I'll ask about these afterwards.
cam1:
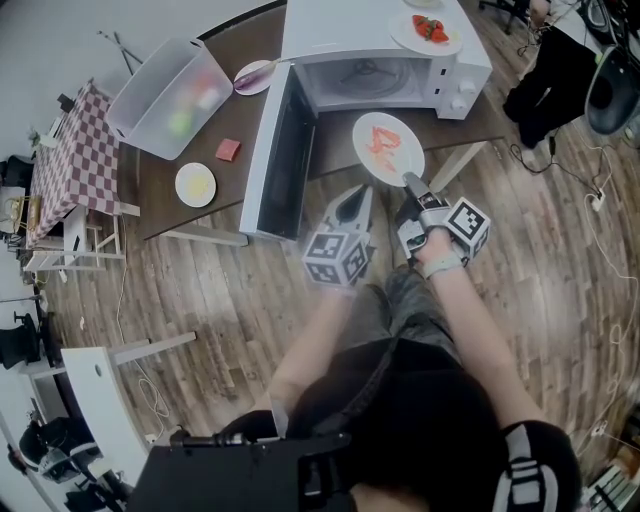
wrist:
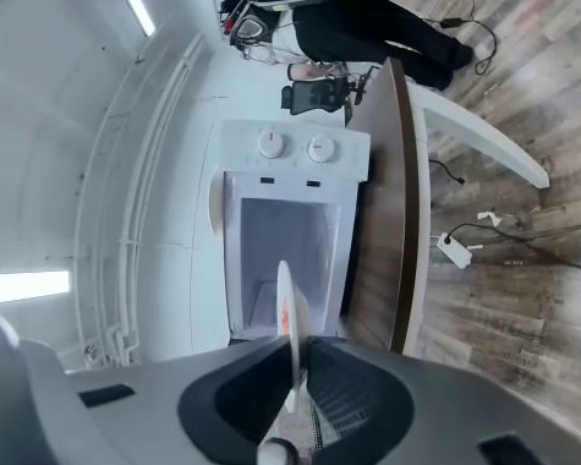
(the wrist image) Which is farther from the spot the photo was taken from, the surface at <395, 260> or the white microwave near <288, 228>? The white microwave near <288, 228>
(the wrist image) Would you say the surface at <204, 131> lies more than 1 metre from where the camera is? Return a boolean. True
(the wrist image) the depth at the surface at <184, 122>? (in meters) Roughly 2.43 metres
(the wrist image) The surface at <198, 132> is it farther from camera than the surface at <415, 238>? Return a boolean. True
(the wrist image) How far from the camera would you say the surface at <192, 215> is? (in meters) Roughly 2.30 metres
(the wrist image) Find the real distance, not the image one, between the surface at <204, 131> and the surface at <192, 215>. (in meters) Roughly 1.27 metres
